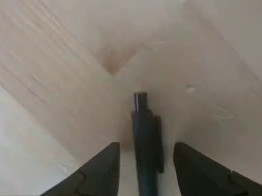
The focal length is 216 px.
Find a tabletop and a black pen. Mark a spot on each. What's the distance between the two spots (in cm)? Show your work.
Tabletop: pixel (6, 84), depth: about 11.1 cm
Black pen: pixel (145, 157), depth: about 10.5 cm
Difference across the image: about 8.1 cm
Depth difference = 11.1 - 10.5 = 0.6 cm
Distance = sqrt(difference across the image^2 + depth difference^2) = sqrt(8.1^2 + 0.6^2) = 8.1 cm
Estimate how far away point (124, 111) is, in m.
0.106
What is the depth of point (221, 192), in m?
0.062
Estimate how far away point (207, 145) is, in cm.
10.4
